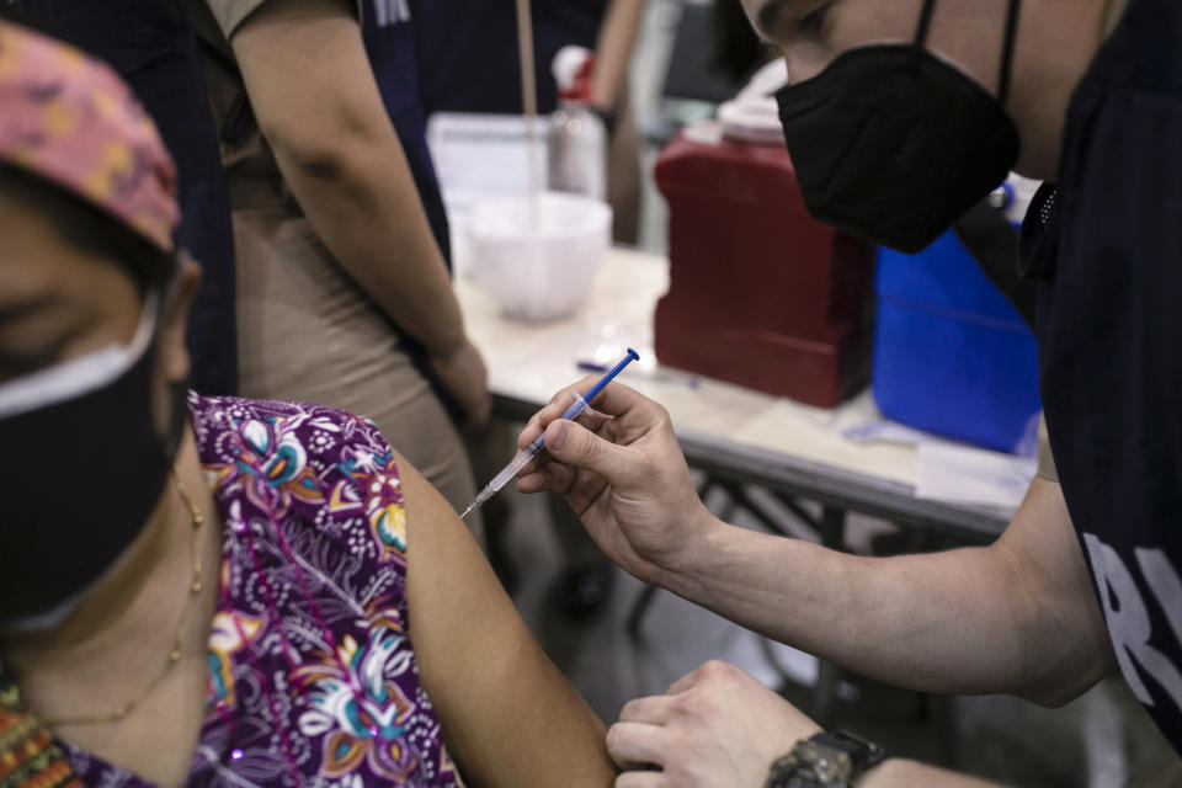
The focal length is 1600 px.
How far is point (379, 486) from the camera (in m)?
1.142
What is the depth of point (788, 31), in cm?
114.2
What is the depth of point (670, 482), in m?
1.217
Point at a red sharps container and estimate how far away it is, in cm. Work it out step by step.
Pixel: (757, 272)
Edge pixels: (691, 127), (821, 405)
Size in pixels = √((821 − 691)² + (405 − 127)²) = 307 px
Physical size ≈ 31.0 cm
Depth = focal length × physical size ÷ size in pixels = 1600 × 31.0 ÷ 307 = 161.6 cm
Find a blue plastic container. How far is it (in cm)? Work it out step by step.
Pixel: (953, 349)
Edge pixels: (899, 253), (1005, 450)
Size in pixels = √((1005 − 899)² + (450 − 253)²) = 224 px
Physical size ≈ 21.3 cm
Depth = focal length × physical size ÷ size in pixels = 1600 × 21.3 ÷ 224 = 152.1 cm
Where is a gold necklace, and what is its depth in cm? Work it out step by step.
Pixel: (177, 635)
Edge pixels: (111, 722), (205, 520)
Size in pixels = √((205 − 111)² + (722 − 520)²) = 223 px
Physical size ≈ 14.8 cm
Depth = focal length × physical size ÷ size in pixels = 1600 × 14.8 ÷ 223 = 106.2 cm
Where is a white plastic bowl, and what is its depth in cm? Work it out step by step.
Pixel: (538, 251)
Edge pixels: (472, 267), (611, 237)
Size in pixels = √((611 − 472)² + (267 − 237)²) = 142 px
Physical size ≈ 15.7 cm
Depth = focal length × physical size ÷ size in pixels = 1600 × 15.7 ÷ 142 = 176.9 cm
